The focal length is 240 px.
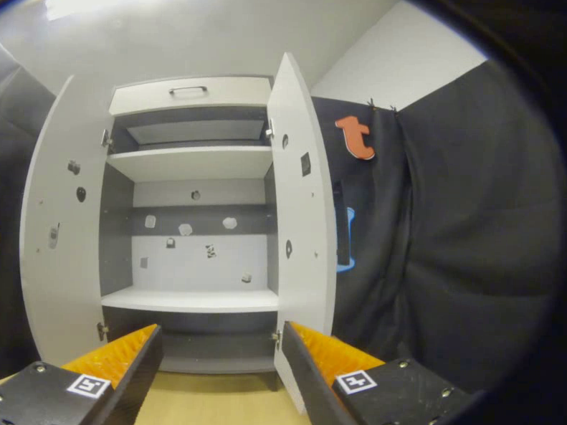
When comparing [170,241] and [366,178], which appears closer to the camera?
[170,241]

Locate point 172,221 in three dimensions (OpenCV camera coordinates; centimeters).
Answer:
(-36.5, 3.2, 69.2)

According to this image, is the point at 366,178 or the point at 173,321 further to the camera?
the point at 366,178

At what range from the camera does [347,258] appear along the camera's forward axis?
0.881 m

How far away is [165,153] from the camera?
0.476 metres

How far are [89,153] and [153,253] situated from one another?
445 mm

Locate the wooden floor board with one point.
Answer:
(219, 420)

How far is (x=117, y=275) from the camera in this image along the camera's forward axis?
51.1 centimetres

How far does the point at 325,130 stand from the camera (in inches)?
36.44

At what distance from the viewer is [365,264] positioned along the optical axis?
882mm

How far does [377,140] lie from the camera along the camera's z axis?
93.1cm

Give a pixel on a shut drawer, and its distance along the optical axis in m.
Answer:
(190,96), 0.515 m

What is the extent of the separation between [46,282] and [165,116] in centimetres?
55.6

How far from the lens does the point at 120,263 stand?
0.537 metres

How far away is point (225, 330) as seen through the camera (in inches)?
27.41

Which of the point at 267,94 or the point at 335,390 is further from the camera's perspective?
the point at 267,94

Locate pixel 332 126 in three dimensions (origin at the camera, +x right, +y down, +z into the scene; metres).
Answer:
(0.234, -0.423, 0.931)

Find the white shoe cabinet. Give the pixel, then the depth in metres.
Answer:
(190, 161), 0.547 metres

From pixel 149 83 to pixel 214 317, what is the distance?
0.903 metres

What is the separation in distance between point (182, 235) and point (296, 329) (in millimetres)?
661
